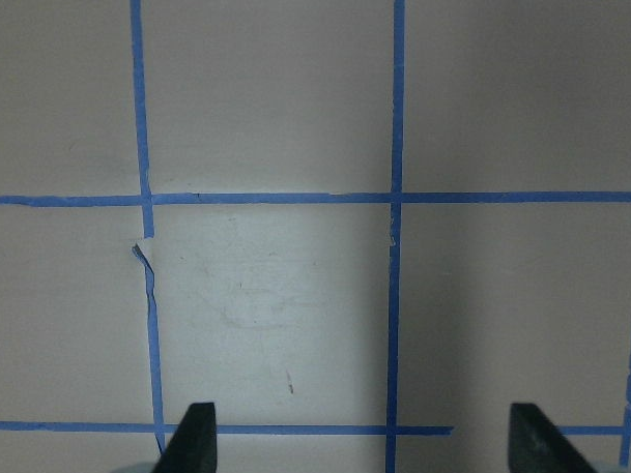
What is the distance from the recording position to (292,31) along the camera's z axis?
436mm

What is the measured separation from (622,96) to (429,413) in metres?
0.355

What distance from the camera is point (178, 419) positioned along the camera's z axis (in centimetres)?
49.7

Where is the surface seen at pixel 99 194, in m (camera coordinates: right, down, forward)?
(-0.207, -0.041, 0.465)

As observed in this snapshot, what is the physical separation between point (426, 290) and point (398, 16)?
0.841ft

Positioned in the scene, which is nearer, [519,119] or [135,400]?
[519,119]

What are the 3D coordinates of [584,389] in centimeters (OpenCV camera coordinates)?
(27.2, 15.5, 47.7)

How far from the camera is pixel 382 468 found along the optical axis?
1.629 feet

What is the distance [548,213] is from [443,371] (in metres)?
0.184

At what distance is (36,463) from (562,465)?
1.855 feet

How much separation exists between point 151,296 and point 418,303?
0.865 ft

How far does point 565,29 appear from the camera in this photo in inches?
16.85

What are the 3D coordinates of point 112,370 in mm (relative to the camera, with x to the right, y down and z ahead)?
(-207, 136, 491)

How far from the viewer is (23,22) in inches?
17.45

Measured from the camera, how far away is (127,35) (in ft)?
1.449

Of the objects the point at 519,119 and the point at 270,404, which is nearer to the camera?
the point at 519,119

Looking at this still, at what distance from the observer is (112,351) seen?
1.602 ft

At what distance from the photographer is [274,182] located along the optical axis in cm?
45.7

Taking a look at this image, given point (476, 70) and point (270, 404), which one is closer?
point (476, 70)

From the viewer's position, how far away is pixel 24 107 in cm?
45.5

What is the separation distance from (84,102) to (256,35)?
173 mm
